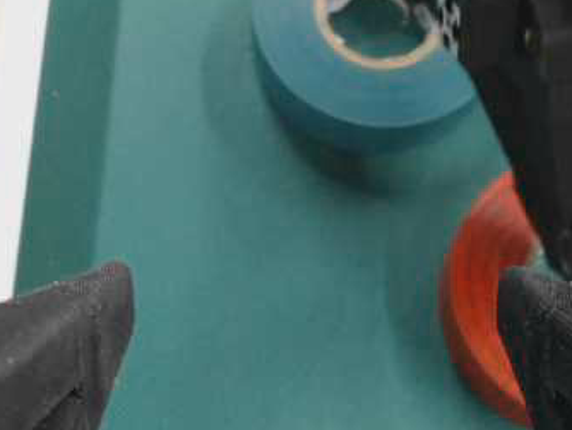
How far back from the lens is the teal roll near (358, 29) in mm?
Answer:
314
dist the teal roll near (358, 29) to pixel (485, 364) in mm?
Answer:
106
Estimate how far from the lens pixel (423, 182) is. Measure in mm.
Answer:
299
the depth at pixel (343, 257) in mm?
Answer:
289
